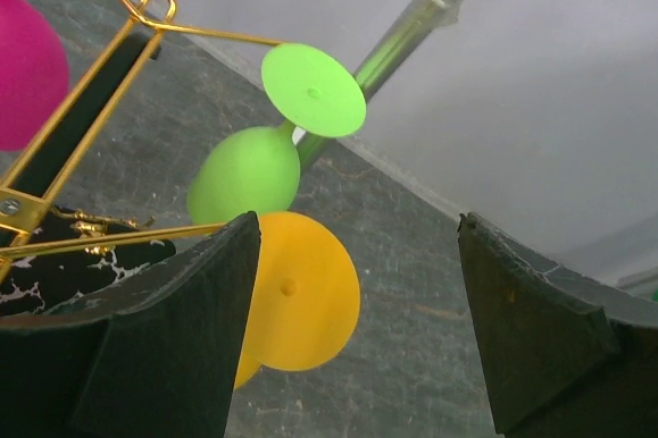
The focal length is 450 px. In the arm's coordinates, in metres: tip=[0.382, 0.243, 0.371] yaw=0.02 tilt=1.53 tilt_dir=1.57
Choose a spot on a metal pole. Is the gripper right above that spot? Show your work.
Metal pole: pixel (433, 9)
Going straight down, the gripper lands at: (278, 302)
Gap right in the image ≈ 0.046 m
Gap up in the image ≈ 0.153 m
Image right, in the arm's axes = (cos(yaw), sin(yaw)) = (cos(0.02), sin(0.02)) = (1.000, 0.020)
Image up, in the arm's axes = (-sin(yaw), cos(yaw)) = (-0.020, 1.000)
Move = gap right × image right + gap up × image up = 0.046 × (1.000, 0.020) + 0.153 × (-0.020, 1.000) = (0.043, 0.154) m
Goal = tip + move = (0.382, 0.243) + (0.043, 0.154) = (0.425, 0.397) m
Distance to move = √(0.043² + 0.154²) = 0.160 m
Lined up (within 0.02 m)? 0.160 ≥ 0.02, so no
